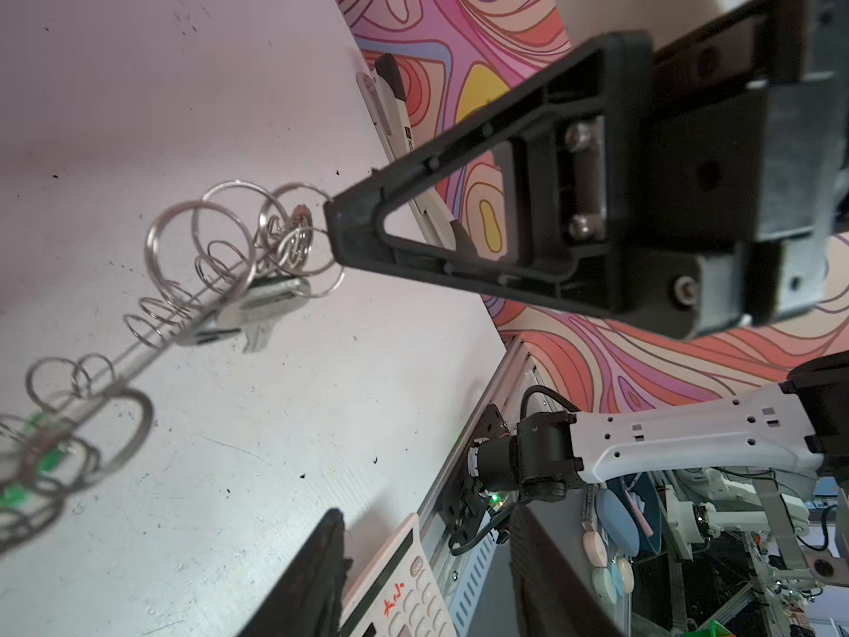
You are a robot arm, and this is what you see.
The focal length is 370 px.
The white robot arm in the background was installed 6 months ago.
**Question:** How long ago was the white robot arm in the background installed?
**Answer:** 6 months ago

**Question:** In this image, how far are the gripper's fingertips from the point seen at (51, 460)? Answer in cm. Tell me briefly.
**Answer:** Around 24.1 cm to the point seen at (51, 460).

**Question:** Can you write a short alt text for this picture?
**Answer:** A black robot gripper reaches toward a wire rack of metal rings above a white table, with a swirly, colorful backdrop.

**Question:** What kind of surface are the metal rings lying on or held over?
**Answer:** They are over a white tabletop with scuffs and small dark specks.

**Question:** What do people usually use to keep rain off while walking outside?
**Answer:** An umbrella

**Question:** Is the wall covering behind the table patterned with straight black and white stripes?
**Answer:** No, colorful swirls.

